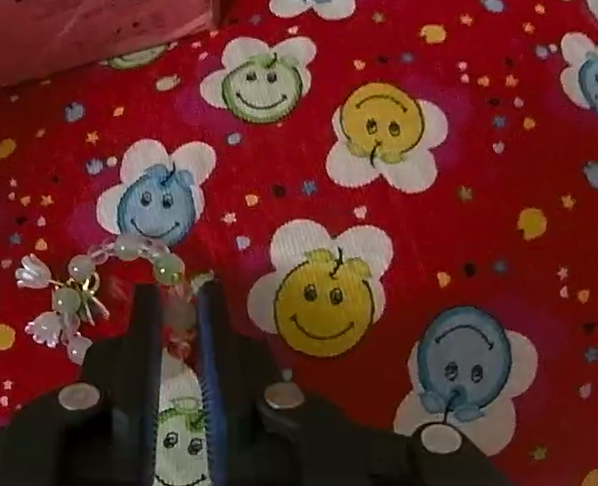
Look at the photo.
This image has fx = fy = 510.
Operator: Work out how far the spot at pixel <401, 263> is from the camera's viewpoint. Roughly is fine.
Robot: It's 14cm away.
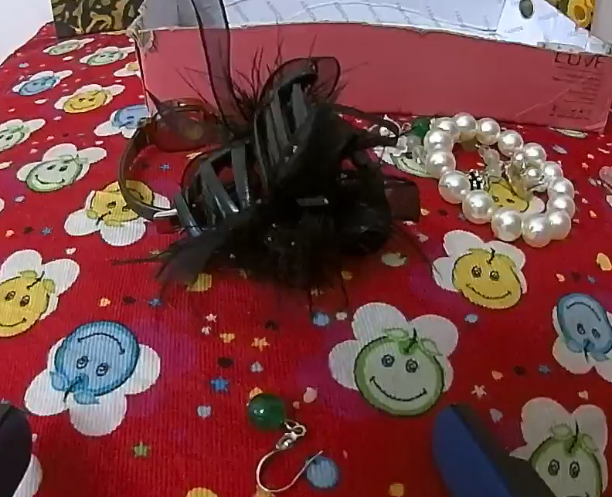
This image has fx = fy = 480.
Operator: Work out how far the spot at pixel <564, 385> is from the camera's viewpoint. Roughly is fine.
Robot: It's 13cm away.
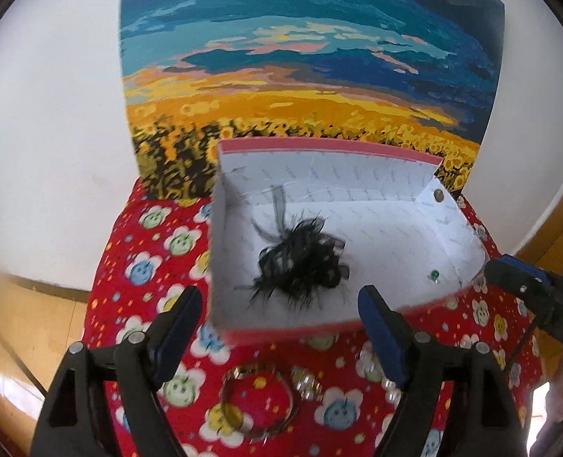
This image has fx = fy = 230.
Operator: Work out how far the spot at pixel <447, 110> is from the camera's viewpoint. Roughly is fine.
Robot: It's 22cm away.
